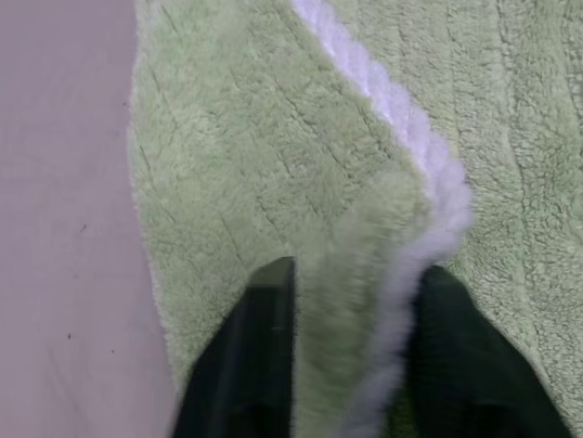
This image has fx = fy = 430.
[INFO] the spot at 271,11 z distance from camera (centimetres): 12
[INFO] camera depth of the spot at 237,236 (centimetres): 12
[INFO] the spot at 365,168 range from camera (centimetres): 10
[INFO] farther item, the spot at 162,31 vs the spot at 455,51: spot at 162,31
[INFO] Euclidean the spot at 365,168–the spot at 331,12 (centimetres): 4
